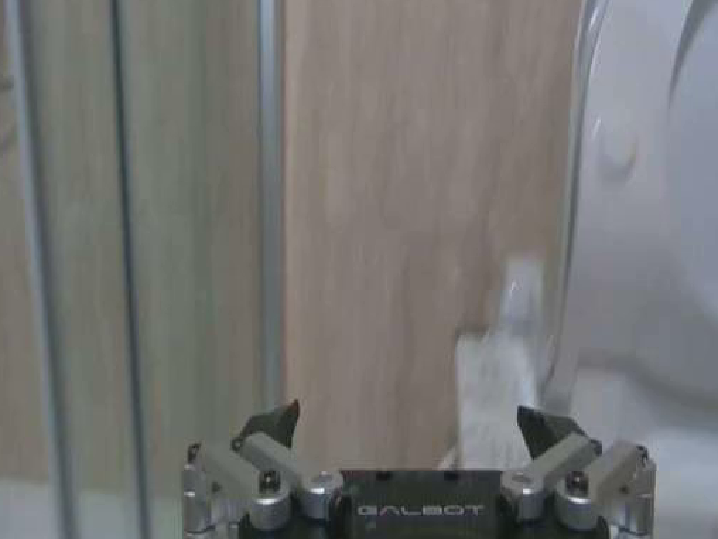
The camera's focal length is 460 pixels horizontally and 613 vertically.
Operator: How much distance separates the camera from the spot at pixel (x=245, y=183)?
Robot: The spot at pixel (x=245, y=183) sits about 76.4 cm away.
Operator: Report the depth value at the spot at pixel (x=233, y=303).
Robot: 77.1 cm or so.
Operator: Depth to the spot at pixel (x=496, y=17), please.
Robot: It's about 73.1 cm away.
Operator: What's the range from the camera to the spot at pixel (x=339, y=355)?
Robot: Roughly 80.9 cm from the viewpoint.
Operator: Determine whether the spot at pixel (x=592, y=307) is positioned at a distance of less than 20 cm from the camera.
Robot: No.
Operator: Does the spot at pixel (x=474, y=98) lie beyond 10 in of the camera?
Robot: Yes.
